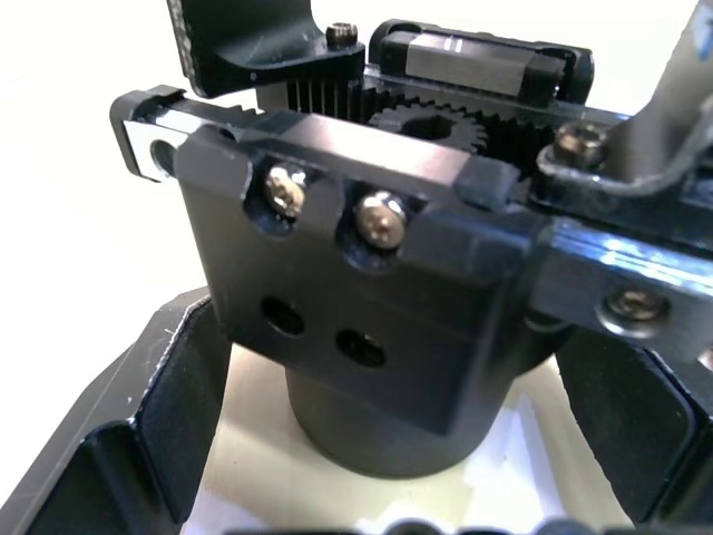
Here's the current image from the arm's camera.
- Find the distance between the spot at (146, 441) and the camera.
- 5.8 cm
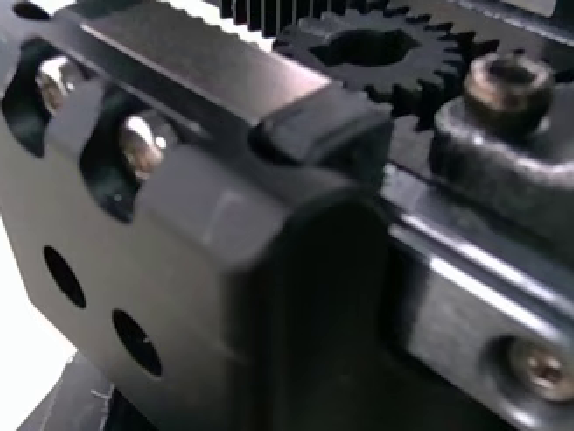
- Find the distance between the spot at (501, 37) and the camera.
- 6.5 cm
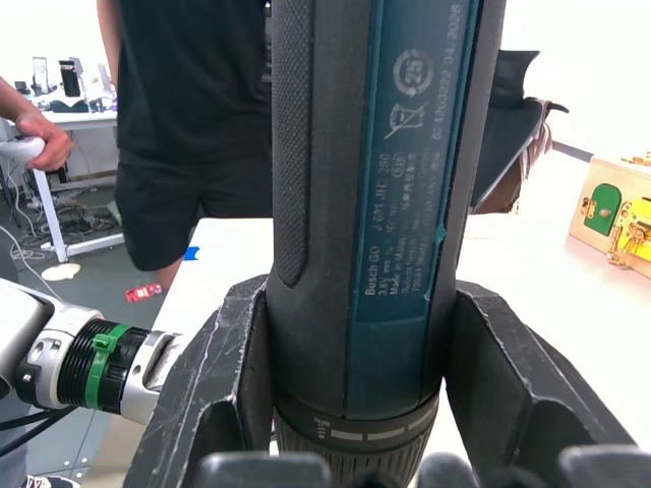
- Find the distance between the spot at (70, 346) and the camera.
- 24.5 cm
